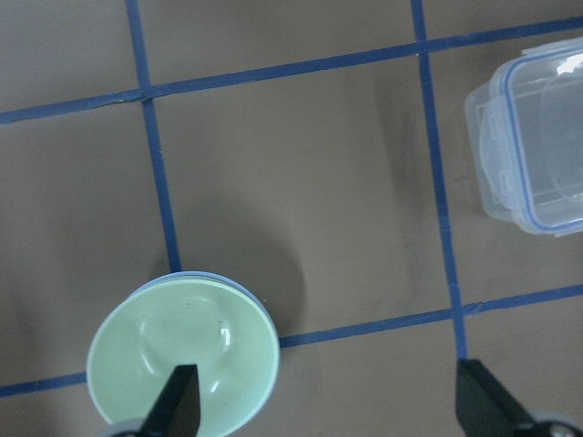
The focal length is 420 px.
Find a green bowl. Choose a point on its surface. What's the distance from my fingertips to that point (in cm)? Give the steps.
Where the fingertips would meet: at (324, 370), depth ≈ 16.0 cm
Green bowl: at (187, 318), depth ≈ 36.5 cm
Forward = object depth - fingertip depth = 36.5 - 16.0 = 20.5 cm
Right of the fingertips ≈ -10.3 cm
Down from the fingertips ≈ 2.8 cm
Straight-line distance = sqrt(forward^2 + right^2 + down^2) = sqrt(20.5^2 + (-10.3)^2 + 2.8^2) = 23.1 cm
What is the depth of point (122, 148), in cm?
37.0
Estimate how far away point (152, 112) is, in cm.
36.9
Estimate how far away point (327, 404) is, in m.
0.39
